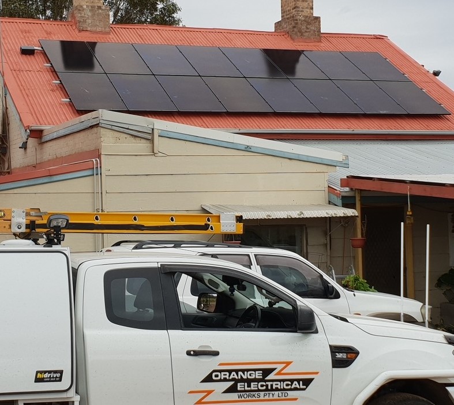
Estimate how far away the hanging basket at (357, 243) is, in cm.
1156.2
